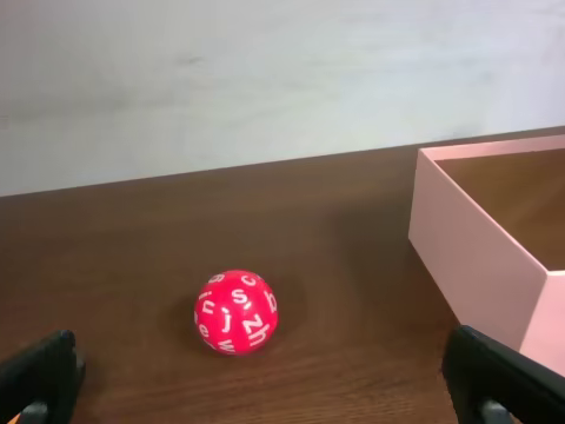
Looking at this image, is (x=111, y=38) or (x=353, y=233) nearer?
(x=353, y=233)

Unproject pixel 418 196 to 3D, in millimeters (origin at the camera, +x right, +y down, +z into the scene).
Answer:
(133, -16, 380)

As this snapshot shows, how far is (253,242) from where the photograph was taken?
436mm

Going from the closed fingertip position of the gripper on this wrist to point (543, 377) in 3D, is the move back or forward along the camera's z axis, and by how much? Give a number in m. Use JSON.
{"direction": "back", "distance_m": 0.027}

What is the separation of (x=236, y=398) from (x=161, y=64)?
46.0 cm

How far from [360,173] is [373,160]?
53 mm

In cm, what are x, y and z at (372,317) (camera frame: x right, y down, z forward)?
(7.6, 8.9, 32.7)

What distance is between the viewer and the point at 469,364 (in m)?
0.09

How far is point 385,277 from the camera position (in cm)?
36.8

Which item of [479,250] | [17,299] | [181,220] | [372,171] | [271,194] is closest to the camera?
[479,250]

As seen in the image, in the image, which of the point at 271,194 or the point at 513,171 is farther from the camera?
the point at 271,194

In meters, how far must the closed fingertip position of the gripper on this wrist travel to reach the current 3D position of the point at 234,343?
0.19

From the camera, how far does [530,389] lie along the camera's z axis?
0.07 meters

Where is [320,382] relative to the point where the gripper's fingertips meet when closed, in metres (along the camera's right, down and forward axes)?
(0.032, 0.089, 0.181)

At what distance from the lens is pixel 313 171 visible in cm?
58.9

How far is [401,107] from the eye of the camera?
2.040ft

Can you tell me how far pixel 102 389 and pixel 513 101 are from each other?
705 mm

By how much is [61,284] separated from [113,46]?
332 millimetres

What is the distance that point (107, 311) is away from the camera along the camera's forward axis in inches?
13.92

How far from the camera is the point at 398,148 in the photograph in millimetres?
642

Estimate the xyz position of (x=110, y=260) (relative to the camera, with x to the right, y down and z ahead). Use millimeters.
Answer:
(-196, 55, 424)

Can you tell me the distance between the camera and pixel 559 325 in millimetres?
239

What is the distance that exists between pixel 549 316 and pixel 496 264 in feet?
0.13

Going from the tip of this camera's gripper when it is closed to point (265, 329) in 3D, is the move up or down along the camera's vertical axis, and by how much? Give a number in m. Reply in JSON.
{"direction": "down", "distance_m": 0.051}

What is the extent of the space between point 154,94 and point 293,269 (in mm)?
350

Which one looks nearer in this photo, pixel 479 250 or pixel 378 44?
pixel 479 250

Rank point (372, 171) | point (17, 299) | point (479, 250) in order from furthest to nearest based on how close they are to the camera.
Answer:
point (372, 171), point (17, 299), point (479, 250)
